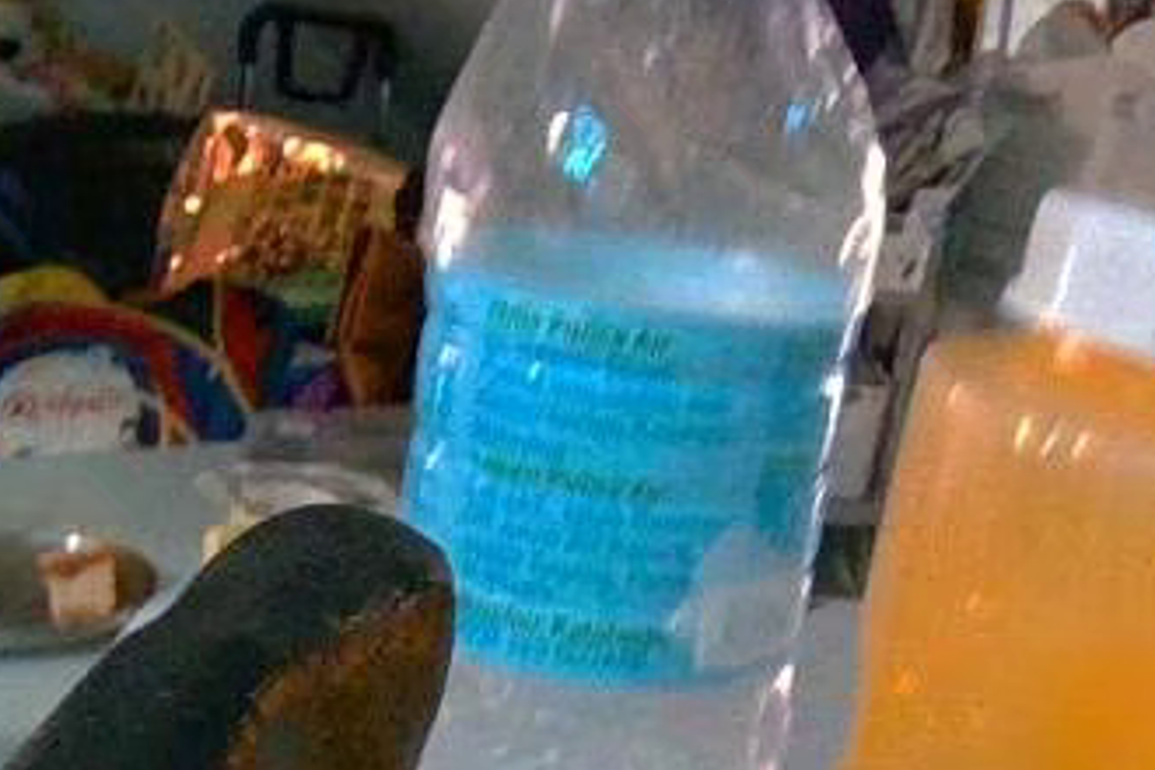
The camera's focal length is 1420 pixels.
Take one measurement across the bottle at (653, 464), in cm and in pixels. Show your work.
Physical size ≈ 5.4 cm
Edge pixels: (414, 442), (822, 481)
Size in the image = √((822 − 414)² + (481 − 442)²) = 410 px
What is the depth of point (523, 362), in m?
0.173
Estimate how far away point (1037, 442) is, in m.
0.119
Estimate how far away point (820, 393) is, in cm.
17.9
